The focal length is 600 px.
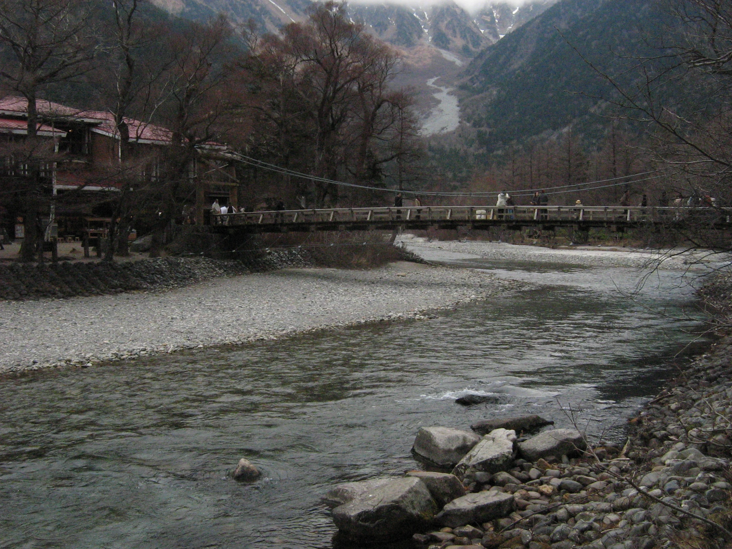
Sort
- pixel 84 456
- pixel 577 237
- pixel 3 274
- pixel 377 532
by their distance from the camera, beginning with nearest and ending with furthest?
1. pixel 377 532
2. pixel 84 456
3. pixel 3 274
4. pixel 577 237

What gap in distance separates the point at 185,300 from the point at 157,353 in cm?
773

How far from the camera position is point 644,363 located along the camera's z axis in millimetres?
11477

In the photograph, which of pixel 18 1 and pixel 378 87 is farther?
pixel 378 87

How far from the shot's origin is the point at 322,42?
36531 mm

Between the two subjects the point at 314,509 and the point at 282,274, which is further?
the point at 282,274

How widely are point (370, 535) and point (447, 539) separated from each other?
0.63m

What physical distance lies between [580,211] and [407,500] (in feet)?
69.7

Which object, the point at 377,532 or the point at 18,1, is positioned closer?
the point at 377,532

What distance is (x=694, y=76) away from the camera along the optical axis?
6.00 m

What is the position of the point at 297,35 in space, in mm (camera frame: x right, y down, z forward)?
(-4178, -14638, 37031)

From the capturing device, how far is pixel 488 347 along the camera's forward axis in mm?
13344

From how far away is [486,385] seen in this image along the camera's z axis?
988cm

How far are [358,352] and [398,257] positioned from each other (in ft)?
80.0

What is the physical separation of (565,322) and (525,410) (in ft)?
29.1

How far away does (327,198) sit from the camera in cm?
4112

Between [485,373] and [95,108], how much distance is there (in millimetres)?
23301

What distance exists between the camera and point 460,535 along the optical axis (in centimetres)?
498

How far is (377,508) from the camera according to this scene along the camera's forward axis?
509cm

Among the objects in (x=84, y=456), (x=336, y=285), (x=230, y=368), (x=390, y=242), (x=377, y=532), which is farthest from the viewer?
(x=390, y=242)

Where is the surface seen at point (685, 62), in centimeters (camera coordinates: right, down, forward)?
(277, -183, 523)

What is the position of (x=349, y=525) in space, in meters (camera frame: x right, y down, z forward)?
(-0.14, 2.12, 5.11)

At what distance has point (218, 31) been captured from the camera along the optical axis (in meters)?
26.2
